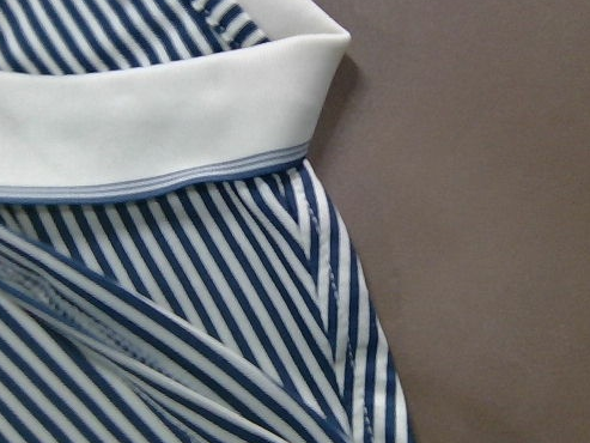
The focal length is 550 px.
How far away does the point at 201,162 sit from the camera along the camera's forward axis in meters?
0.170

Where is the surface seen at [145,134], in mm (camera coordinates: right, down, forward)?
(-46, -27, 172)

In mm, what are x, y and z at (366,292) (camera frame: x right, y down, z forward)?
(21, 21, 165)

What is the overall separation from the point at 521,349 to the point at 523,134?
0.066 meters

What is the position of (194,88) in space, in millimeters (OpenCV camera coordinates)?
(-31, -41, 172)

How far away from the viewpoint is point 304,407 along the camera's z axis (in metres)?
0.155

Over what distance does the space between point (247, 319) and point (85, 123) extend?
0.258 feet

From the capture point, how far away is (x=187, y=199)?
171 millimetres

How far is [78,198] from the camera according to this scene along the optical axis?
0.562 feet

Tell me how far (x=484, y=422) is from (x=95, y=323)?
11.6 centimetres

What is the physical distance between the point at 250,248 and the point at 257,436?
2.07 inches

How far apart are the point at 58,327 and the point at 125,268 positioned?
0.025m

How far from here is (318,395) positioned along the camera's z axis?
0.160 m

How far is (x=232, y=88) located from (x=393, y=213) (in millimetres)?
63

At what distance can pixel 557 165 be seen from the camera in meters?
0.169

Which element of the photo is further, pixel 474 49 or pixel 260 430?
pixel 474 49

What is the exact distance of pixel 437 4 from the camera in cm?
17.9

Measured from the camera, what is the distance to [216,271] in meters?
0.168

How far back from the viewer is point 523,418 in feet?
0.522
